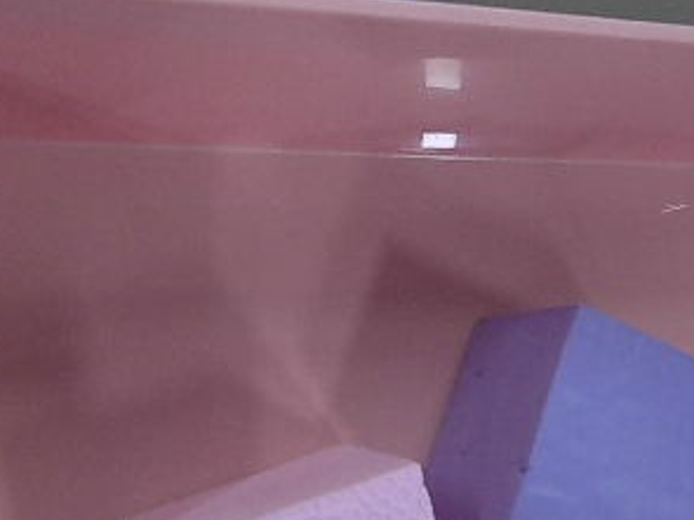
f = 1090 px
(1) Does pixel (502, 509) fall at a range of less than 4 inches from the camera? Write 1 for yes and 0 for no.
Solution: 0
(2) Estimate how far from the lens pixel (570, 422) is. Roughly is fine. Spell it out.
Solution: ten inches
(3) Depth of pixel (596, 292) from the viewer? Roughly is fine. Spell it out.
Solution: thirteen inches
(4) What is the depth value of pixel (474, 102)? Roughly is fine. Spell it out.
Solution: eleven inches
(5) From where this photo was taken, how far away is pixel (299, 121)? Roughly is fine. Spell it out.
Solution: eleven inches
